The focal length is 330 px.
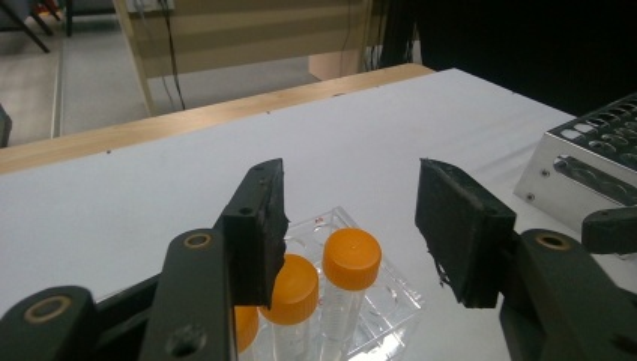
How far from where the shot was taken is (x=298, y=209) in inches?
12.05

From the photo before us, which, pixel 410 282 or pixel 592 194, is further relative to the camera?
pixel 592 194

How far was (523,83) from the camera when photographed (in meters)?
1.104

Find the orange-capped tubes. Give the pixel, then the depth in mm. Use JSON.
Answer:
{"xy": [350, 257], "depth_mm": 114}

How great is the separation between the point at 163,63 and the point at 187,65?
9.8 cm

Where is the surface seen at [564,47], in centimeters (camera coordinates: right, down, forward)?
(72.9, -39.5, 95.9)

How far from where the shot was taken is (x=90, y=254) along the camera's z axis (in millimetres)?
256

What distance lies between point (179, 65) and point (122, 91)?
3.187 feet

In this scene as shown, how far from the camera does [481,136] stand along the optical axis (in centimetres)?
43.0

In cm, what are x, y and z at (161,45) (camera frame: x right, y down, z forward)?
(-65.9, -56.6, 136.4)

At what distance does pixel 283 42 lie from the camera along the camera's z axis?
1.604 metres

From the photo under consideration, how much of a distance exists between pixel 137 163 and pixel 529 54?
119.7cm

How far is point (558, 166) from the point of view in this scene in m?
0.293

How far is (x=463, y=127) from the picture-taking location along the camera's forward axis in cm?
44.6

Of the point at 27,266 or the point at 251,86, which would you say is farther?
the point at 251,86

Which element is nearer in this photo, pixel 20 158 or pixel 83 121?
pixel 20 158

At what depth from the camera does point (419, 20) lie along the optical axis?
57.89 inches

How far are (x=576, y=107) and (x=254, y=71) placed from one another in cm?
198.8
